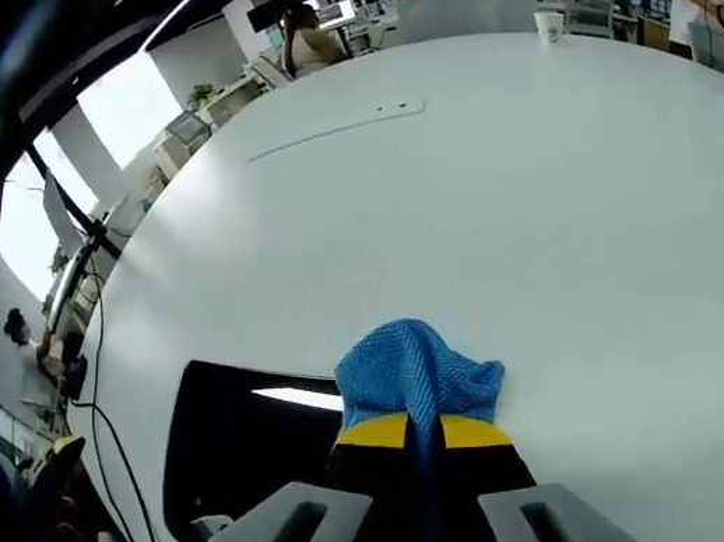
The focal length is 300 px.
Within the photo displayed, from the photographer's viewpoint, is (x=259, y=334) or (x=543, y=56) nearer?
(x=259, y=334)

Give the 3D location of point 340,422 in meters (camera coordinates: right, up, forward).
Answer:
(-0.013, -0.077, 0.136)

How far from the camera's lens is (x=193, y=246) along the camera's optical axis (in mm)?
343

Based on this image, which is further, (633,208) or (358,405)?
(633,208)

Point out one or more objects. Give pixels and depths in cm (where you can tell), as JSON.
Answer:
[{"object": "mirror", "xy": [245, 440]}, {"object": "cloth", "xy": [417, 375], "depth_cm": 10.5}]

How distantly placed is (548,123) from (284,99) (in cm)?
68.9

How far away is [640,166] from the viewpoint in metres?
0.160

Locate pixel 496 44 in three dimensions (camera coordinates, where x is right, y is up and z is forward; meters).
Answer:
(0.304, 0.574, 0.509)

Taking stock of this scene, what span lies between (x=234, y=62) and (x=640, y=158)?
18.178 ft

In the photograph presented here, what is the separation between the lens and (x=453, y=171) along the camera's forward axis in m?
0.232

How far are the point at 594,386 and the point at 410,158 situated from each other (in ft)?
0.801

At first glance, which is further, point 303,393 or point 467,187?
point 467,187

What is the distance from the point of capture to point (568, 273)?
13.9cm

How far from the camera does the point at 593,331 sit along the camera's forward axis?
114 millimetres

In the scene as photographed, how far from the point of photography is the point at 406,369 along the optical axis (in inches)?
4.27

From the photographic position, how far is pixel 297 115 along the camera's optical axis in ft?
1.715

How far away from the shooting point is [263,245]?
0.270 meters

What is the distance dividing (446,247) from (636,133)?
0.900 feet
